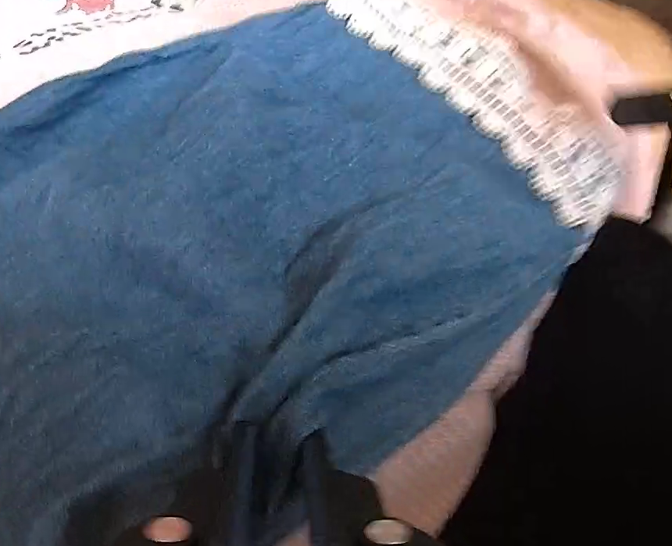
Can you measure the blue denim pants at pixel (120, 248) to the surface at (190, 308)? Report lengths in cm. 2.9
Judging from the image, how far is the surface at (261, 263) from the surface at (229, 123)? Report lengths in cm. 6.7
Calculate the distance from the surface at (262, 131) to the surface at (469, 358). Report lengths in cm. 10.9
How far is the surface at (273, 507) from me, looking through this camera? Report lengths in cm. 10.2
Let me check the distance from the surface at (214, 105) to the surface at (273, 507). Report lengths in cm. 14.9
